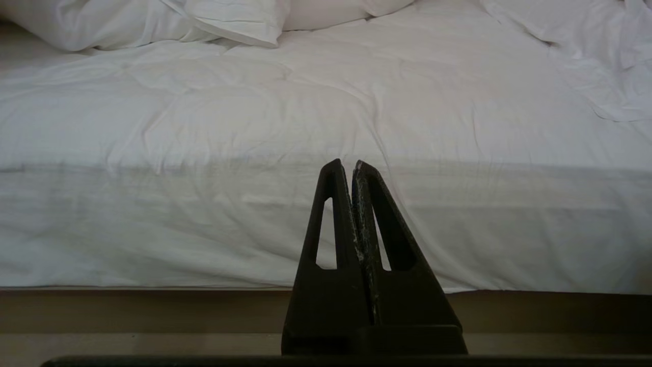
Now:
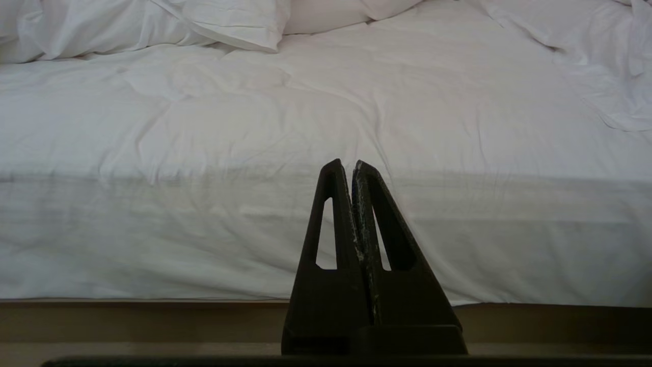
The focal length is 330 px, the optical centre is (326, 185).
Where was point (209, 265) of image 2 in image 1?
[213, 253]
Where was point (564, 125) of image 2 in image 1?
[557, 116]
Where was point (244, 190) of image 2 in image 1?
[246, 179]
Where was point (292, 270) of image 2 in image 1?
[294, 258]
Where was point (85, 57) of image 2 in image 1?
[88, 52]
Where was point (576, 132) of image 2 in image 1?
[568, 122]
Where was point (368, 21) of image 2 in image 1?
[367, 18]
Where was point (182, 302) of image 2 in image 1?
[186, 290]
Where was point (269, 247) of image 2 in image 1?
[270, 235]
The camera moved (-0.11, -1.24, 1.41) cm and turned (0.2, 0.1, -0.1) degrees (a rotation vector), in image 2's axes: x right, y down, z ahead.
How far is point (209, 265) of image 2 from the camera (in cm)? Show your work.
In image 1: (213, 253)
Lens distortion: small
Without the rotation = (213, 253) rotated by (-0.2, -0.1, 0.1) degrees = (212, 254)
Parallax in y = 254 − 265 = -11 px
Pixels from centre = 254 − 185 = 69 px
Depth = (focal length × move down − pixels from centre × move ahead) ÷ parallax = (330 × (-1.24) − 69 × 1.41) ÷ (-11) = (-409.2 − 97.29) ÷ (-11) = -506.49 ÷ (-11) = 46.0 cm
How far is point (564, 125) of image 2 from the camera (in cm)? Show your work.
In image 1: (557, 116)
Lens distortion: small
Without the rotation = (557, 116) rotated by (-0.2, -0.1, 0.1) degrees = (556, 118)
Parallax in x = 556 − 564 = -8 px, too small to triangulate
Depth ≈ 43.7 cm
